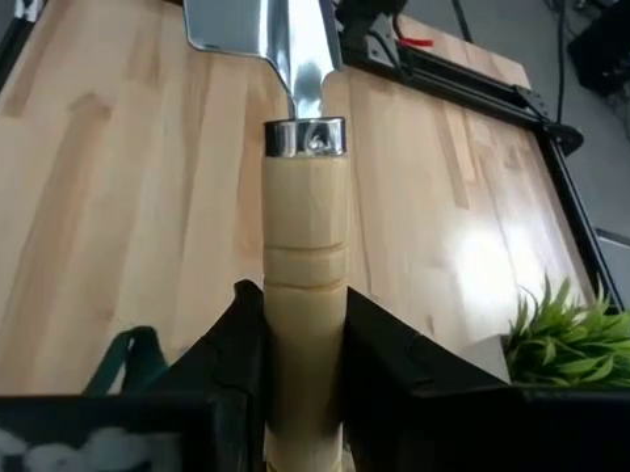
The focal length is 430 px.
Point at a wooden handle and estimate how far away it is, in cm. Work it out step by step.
Pixel: (306, 181)
Edges: (265, 314), (344, 314)
Apparent size = 344 − 265 = 79 px
Actual size ≈ 1.5 cm
Depth = focal length × actual size / apparent size = 430 × 1.5 / 79 = 8.2 cm
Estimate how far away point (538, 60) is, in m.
2.936
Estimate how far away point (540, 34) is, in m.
3.156
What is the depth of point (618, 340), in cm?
30.5
